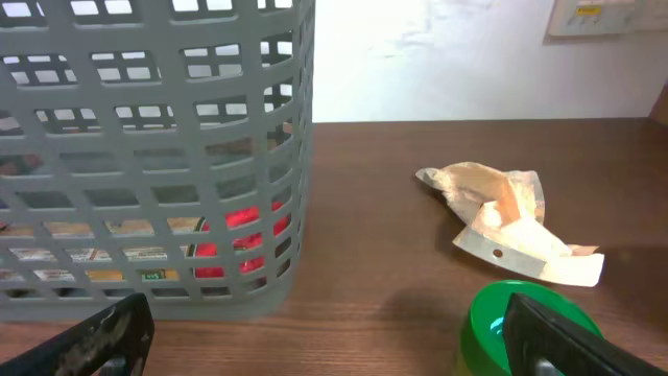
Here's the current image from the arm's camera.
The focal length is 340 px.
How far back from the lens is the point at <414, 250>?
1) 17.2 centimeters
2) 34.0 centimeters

2) 34.0 centimeters

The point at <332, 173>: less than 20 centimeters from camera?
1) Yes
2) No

2) No

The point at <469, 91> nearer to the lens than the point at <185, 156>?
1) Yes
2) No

2) No

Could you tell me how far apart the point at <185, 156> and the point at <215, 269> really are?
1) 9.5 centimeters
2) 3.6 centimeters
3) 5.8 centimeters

1) 9.5 centimeters

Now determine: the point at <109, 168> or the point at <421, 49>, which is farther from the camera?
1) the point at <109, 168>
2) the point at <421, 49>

2) the point at <421, 49>

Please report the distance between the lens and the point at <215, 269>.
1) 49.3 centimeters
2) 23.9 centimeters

2) 23.9 centimeters

